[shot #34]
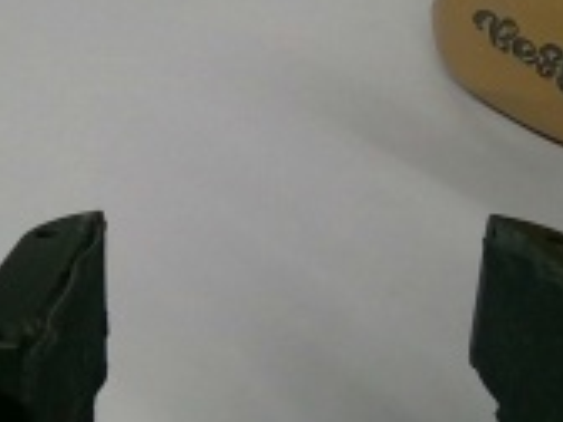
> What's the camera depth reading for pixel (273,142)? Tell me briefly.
Roughly 21.1 cm.
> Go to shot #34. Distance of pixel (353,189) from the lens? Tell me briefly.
Roughly 19.9 cm from the viewpoint.
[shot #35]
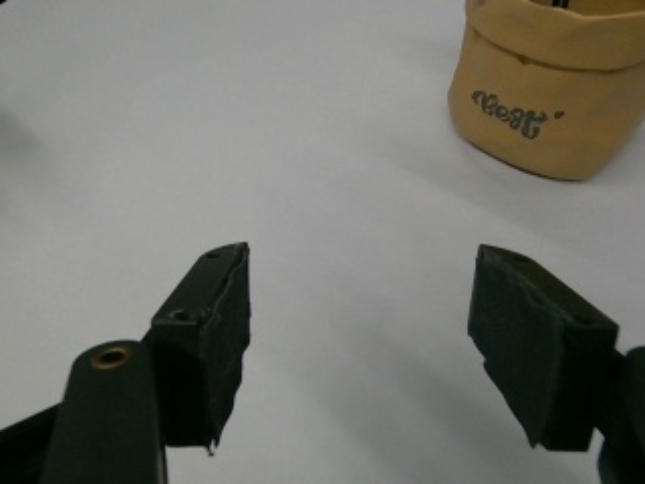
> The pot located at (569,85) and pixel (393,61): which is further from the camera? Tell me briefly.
Pixel (393,61) is farther.
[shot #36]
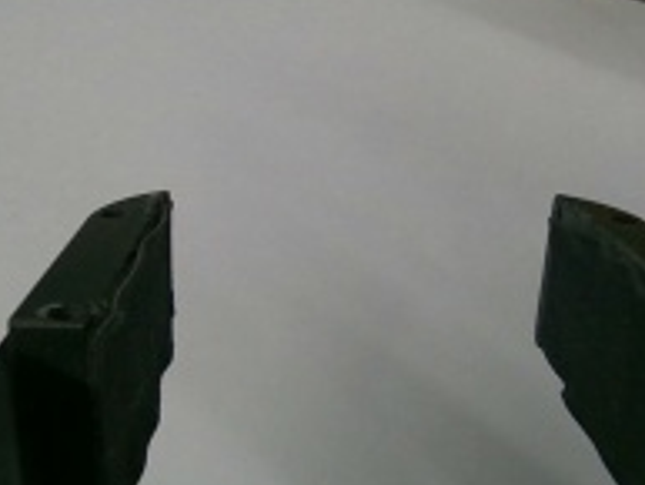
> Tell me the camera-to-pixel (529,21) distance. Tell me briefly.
It's about 20.3 cm away.
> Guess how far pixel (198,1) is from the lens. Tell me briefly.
It's 24.0 cm away.
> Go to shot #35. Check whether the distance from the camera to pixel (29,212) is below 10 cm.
No.
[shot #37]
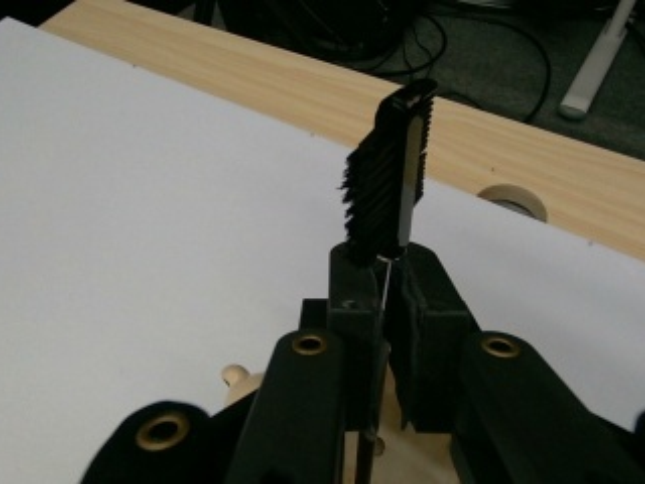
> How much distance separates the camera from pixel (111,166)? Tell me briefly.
That's 33.6 cm.
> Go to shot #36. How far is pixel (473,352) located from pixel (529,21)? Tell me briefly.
That's roughly 9.9 cm.
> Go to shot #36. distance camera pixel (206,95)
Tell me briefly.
About 21.9 cm from the camera.
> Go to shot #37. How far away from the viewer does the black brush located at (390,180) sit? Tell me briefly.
Somewhere near 8.2 cm.
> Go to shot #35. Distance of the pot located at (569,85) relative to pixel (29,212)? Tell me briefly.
It comes to 29.1 cm.
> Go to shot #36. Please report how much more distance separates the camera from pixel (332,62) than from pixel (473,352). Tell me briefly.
Approximately 5.1 cm.
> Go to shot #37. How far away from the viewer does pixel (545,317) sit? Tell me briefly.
Looks like 23.4 cm.
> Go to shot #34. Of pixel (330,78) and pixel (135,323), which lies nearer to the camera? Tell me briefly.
Pixel (135,323) is nearer.
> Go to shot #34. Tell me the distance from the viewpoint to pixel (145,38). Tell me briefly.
That's 24.4 cm.
